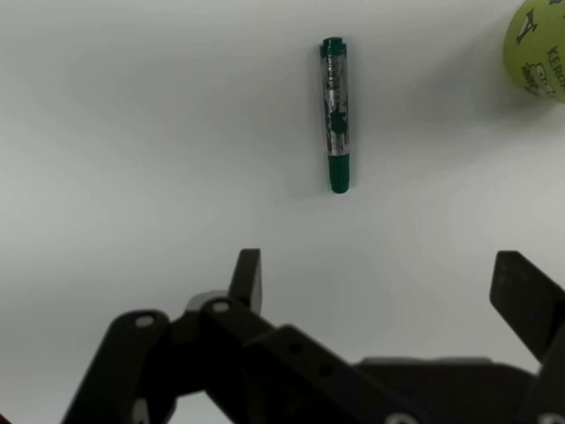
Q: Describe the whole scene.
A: A marker with dark green ends and a worn, silvery label lies on a plain white surface. Part of a yellow-green rounded object with dark printed drawings and letters shows in the top right corner. Black gripper parts fill much of the bottom of the view.
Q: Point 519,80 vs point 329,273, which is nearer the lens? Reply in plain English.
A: Weighing point 519,80 against point 329,273 for camera distance, the nearer is point 519,80.
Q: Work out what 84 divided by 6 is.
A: 14
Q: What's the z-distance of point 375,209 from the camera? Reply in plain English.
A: Point 375,209 is at a depth of 37.5 cm.
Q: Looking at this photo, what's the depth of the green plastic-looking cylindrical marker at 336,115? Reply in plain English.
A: The estimated depth of the green plastic-looking cylindrical marker at 336,115 from the camera is 32.7 cm.
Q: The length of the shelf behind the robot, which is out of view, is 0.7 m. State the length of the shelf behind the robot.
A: The shelf behind the robot is 0.7 m long.
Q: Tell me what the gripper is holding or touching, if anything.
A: The gripper doesn't appear to be holding or touching any object.
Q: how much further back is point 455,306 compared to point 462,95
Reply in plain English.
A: The front-to-back separation from point 462,95 back to point 455,306 is 7.5 cm.
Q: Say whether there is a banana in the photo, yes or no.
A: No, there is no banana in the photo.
